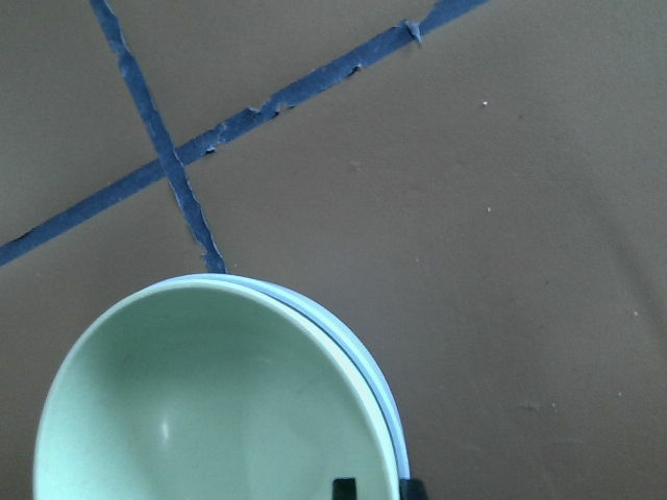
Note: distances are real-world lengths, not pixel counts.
distance the spot at pixel <126, 73> to the spot at pixel <564, 67>	199 mm.
the spot at pixel <412, 116> distance from viewpoint	207 mm.
depth to the spot at pixel <557, 221>	196 mm.
closer to camera (the spot at pixel <126, 73> vs the spot at pixel <636, 152>)	The spot at pixel <636, 152>.
closest to lens, the spot at pixel <216, 172> or the spot at pixel <567, 44>	The spot at pixel <567, 44>.
viewer distance to the spot at pixel <564, 67>	193 mm.
d(the spot at pixel <557, 221>, the spot at pixel <567, 44>)	71 mm.
